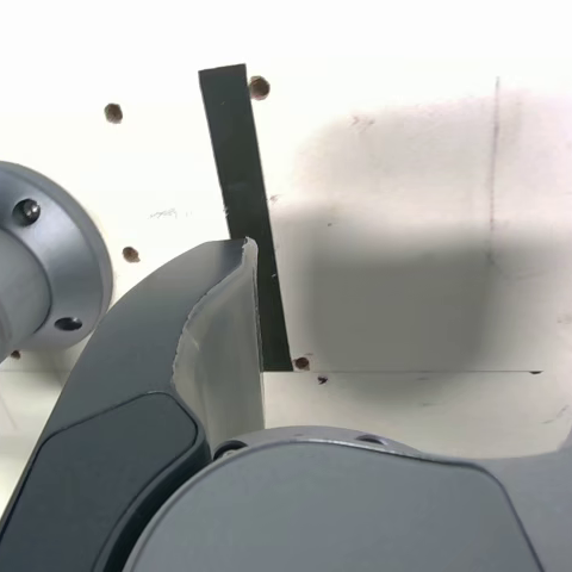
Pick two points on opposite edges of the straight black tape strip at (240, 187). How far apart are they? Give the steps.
Physical span ≈ 14.8 cm
Endpoints: (221, 67), (271, 369)
Span in pixels = √((271 − 221)² + (369 − 67)²) = 306 px
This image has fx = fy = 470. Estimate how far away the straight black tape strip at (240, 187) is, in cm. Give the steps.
Distance from the camera = focal length × physical span ÷ span in pixels = 470 × 14.8 ÷ 306 = 22.7 cm
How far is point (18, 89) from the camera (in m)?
0.203
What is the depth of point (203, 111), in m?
0.192
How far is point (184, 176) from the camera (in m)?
0.207
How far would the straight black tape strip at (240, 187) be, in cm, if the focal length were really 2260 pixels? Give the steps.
Distance from the camera = focal length × physical span ÷ span in pixels = 2260 × 14.8 ÷ 306 = 109.3 cm
